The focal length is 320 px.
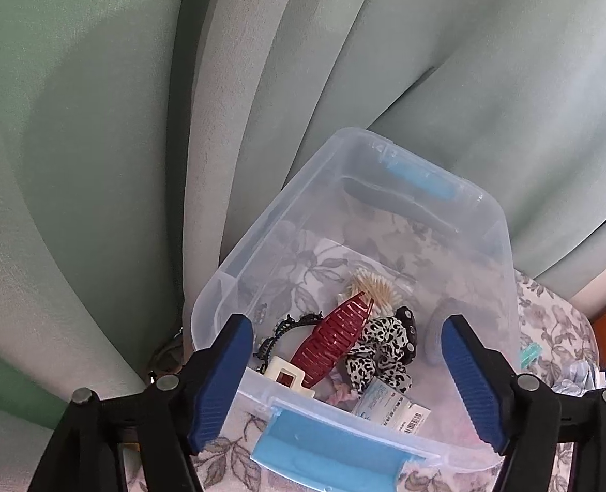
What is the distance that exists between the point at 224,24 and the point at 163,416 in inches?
7.68

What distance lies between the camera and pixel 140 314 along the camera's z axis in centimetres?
41.4

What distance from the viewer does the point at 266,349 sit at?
1.016 ft

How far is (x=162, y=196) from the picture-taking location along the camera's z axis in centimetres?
31.2

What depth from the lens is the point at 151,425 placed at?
63 mm

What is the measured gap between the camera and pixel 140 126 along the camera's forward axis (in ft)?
0.727

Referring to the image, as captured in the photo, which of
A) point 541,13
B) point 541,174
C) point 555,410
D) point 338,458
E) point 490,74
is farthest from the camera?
point 541,174

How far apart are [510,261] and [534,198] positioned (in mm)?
221

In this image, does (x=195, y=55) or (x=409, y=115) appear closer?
(x=195, y=55)

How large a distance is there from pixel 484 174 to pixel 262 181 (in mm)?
298

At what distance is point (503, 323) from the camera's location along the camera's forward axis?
0.206m

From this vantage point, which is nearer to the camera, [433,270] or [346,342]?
[346,342]

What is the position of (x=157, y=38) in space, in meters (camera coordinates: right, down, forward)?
(-0.109, -0.143, 0.172)

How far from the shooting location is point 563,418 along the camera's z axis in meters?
0.054

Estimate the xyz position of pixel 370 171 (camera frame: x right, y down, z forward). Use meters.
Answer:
(0.079, -0.088, 0.362)

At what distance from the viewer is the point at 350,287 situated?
0.388 metres

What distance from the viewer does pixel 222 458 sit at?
23.4 cm

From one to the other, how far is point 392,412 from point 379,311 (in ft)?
0.472

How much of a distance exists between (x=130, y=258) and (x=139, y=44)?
0.762 feet

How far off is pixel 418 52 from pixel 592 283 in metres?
0.568

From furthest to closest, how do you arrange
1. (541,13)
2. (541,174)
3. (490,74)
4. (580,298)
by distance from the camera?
1. (580,298)
2. (541,174)
3. (490,74)
4. (541,13)

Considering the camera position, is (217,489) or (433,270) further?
(433,270)

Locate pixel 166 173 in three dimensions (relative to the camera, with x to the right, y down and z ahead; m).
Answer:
(-0.141, -0.072, 0.298)
